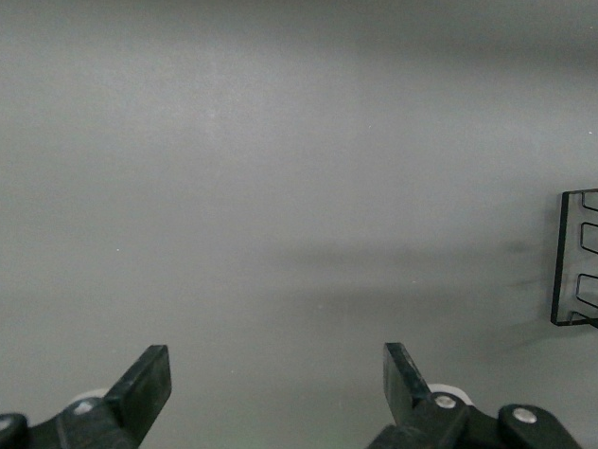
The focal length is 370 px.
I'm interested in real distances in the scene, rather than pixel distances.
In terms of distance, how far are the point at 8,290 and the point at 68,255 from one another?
4.34 inches

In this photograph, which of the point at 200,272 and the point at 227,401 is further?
the point at 227,401

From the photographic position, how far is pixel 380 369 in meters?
0.614

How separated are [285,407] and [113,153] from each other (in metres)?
0.491

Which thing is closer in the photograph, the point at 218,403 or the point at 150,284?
the point at 150,284

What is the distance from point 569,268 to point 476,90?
329 millimetres

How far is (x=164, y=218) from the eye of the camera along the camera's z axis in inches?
21.89

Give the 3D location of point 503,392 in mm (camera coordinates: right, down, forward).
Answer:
(360, 295, 632)

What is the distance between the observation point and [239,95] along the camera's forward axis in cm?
53.1

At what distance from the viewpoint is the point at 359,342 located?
0.604m

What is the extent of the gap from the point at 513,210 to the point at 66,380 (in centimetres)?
77.2

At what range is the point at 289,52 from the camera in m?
0.525

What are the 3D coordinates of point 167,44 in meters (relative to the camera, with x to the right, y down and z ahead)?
(-0.185, -0.253, 0.516)

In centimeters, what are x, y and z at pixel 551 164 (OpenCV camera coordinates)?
(39.5, -9.4, 56.9)

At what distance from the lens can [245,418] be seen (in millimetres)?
619

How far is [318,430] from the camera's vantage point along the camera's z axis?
2.062 feet

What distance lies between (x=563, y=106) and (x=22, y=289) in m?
0.878

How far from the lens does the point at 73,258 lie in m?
0.560

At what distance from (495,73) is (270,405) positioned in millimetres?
637

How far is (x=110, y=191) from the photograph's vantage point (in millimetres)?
546
